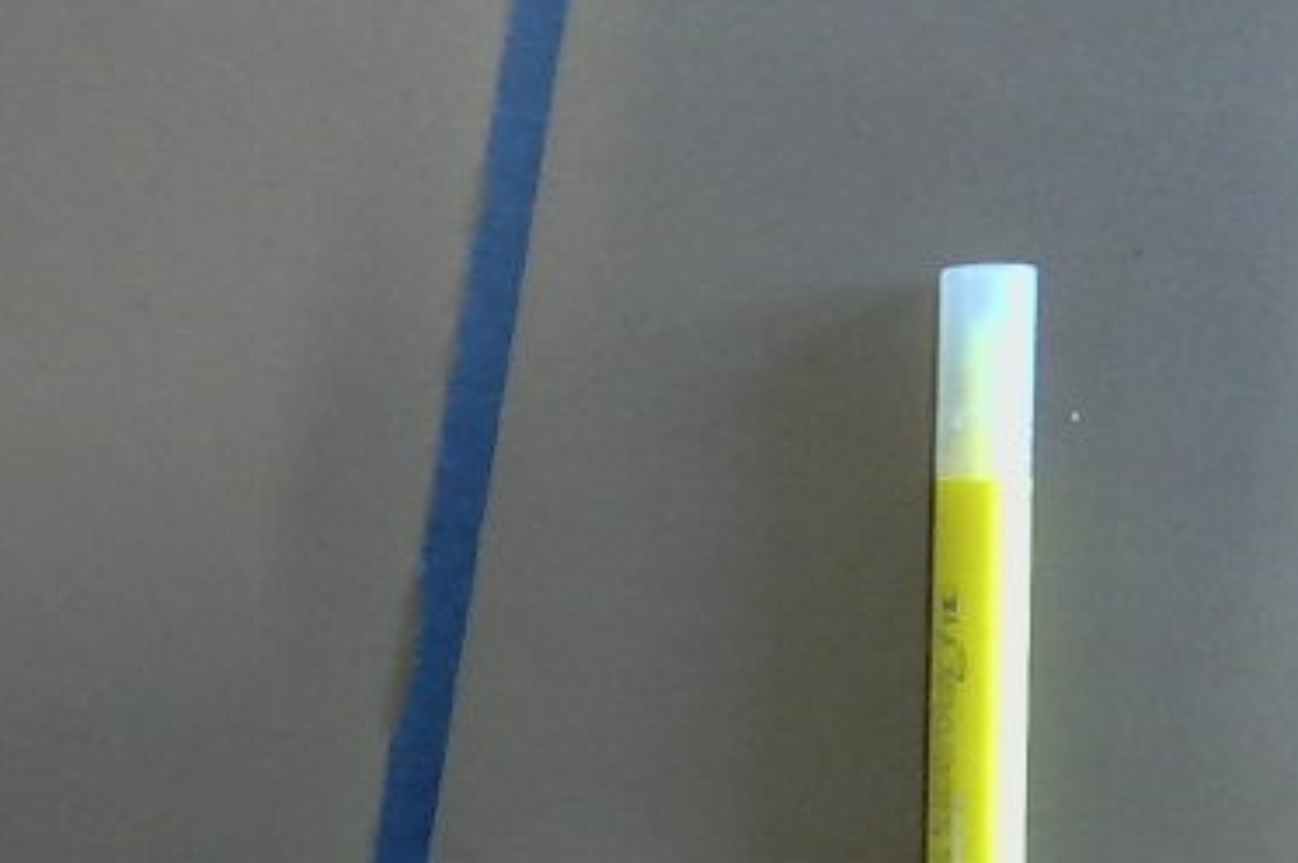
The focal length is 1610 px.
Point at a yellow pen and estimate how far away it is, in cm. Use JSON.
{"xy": [986, 301], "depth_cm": 27.1}
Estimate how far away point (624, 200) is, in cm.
28.5
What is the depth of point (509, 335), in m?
0.287
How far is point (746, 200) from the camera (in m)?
0.284
